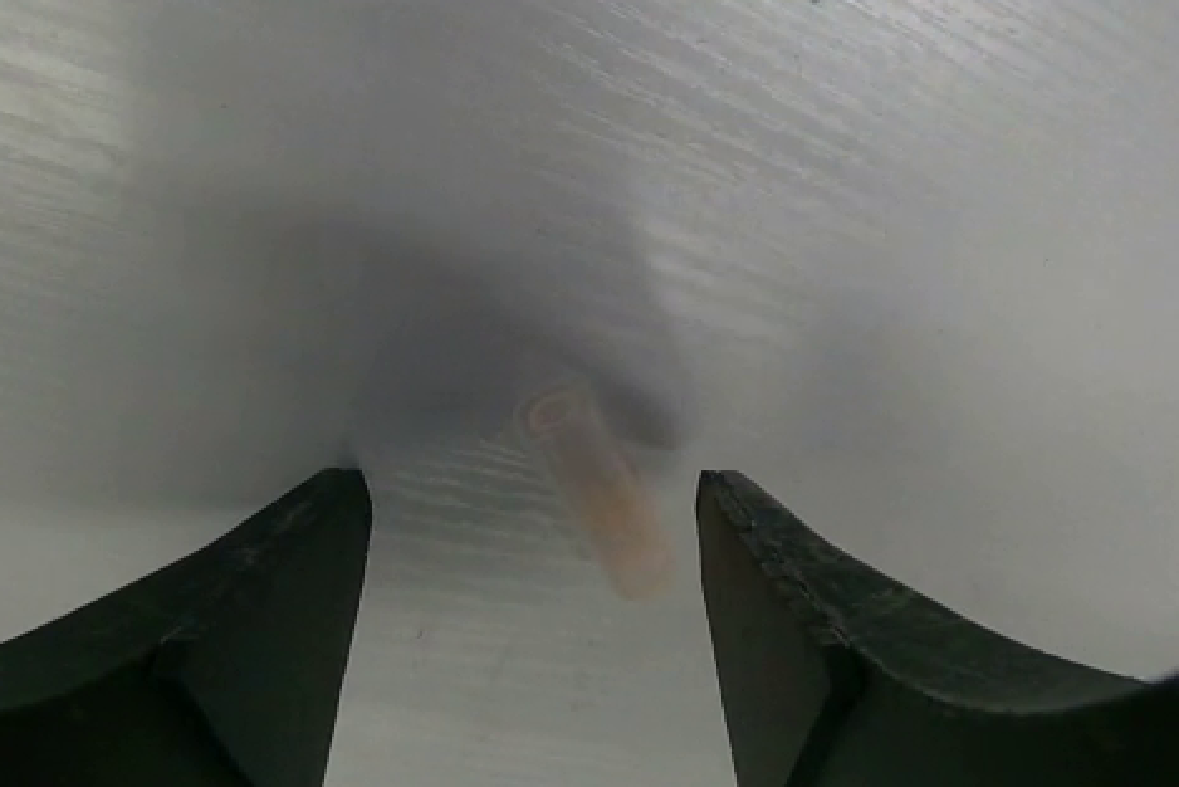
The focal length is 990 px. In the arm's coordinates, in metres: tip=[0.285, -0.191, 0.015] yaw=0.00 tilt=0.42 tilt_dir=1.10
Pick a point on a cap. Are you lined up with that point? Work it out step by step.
Cap: pixel (612, 506)
Going straight down, the gripper lands at: (524, 472)
Gap right in the picture ≈ 0.015 m
Gap up in the picture ≈ -0.009 m
Picture right, in the arm's axes = (cos(yaw), sin(yaw)) = (cos(0.00), sin(0.00)) = (1.000, 0.000)
Picture up, in the arm's axes = (-sin(yaw), cos(yaw)) = (0.000, 1.000)
Move = gap right * picture right + gap up * picture up = 0.015 * (1.000, 0.000) + (-0.009) * (0.000, 1.000) = (0.015, -0.009) m
Target = tip + move = (0.285, -0.191) + (0.015, -0.009) = (0.300, -0.200) m
Length of the move = sqrt(0.015^2 + (-0.009)^2) = 0.017 m
Lined up (within 0.02 m)? 0.017 < 0.02, so yes
